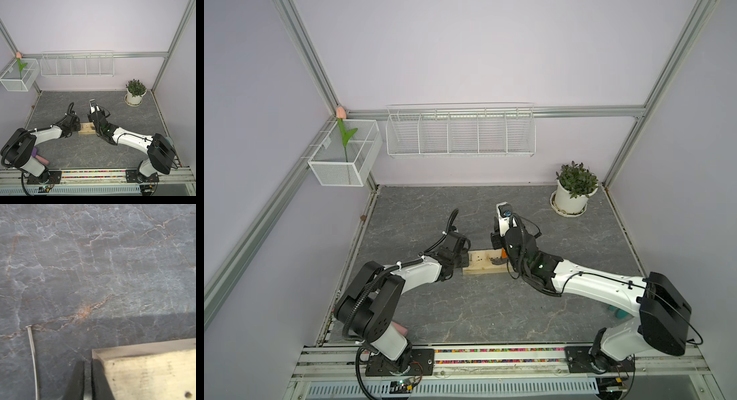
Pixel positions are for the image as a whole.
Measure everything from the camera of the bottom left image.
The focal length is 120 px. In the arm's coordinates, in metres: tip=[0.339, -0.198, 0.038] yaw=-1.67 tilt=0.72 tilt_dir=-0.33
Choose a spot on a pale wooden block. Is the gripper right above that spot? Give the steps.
Pale wooden block: at (174, 375)
Going straight down, the gripper lands at: (80, 360)
Error right in the picture ≈ 0.070 m
Error up in the picture ≈ -0.007 m
Picture right, in the arm's axes = (cos(yaw), sin(yaw)) = (cos(-1.67), sin(-1.67)) = (-0.099, -0.995)
Picture up, in the arm's axes = (-sin(yaw), cos(yaw)) = (0.995, -0.099)
Move = error right × picture right + error up × picture up = 0.070 × (-0.099, -0.995) + (-0.007) × (0.995, -0.099) = (-0.014, -0.069) m
Goal = tip + move = (0.339, -0.198) + (-0.014, -0.069) = (0.325, -0.267) m
Distance to move = √((-0.014)² + (-0.069)²) = 0.070 m
Lined up (within 0.02 m)? 0.070 ≥ 0.02, so no
